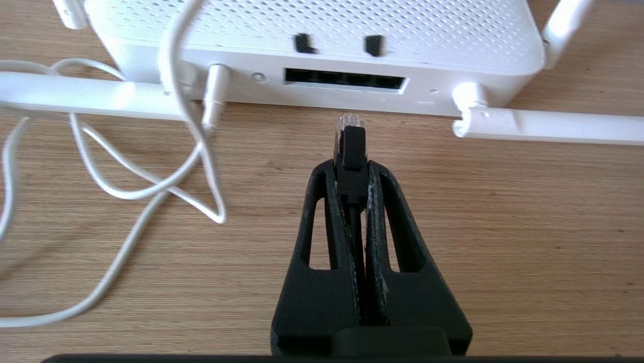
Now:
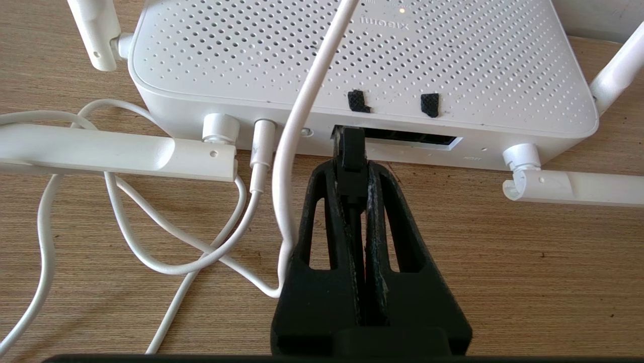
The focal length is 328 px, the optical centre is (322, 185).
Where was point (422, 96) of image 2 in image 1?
[366, 37]
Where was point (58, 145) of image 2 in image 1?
[24, 87]
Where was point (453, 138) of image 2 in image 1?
[401, 80]
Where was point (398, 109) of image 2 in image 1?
[343, 50]
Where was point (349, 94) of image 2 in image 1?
[295, 36]
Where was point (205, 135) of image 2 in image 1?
[161, 78]
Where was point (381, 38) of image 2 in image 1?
out of view
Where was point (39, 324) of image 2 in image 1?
[11, 248]
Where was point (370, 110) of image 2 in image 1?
[315, 51]
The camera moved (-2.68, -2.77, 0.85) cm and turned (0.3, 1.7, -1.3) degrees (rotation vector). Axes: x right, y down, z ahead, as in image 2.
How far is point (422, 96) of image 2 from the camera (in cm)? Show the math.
Match in image 1: (366, 37)
Lens distortion: small
Without the rotation = (366, 37) rotated by (-0.3, -1.7, 1.3) degrees = (359, 41)
Disparity in x = 359 - 422 = -63 px
Pixels from centre = 359 - 322 = 37 px
Depth = (focal length * move right - pixels from centre * move ahead) / disparity = (328 * (-2.68) - 37 * 0.85) / (-63) = (-879.04 - 31.45) / (-63) = -910.49 / (-63) = 14.5 cm
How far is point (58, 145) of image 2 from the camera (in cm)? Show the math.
Match in image 1: (24, 87)
Lens distortion: small
Without the rotation = (24, 87) rotated by (-0.3, -1.7, 1.3) degrees = (9, 79)
Disparity in y = 79 - 145 = -66 px
Pixels from centre = 79 - 185 = -106 px
Depth = (focal length * move down - pixels from centre * move ahead) / disparity = (328 * (-2.77) - (-106) * 0.85) / (-66) = (-908.56 - (-90.1)) / (-66) = -818.46 / (-66) = 12.4 cm
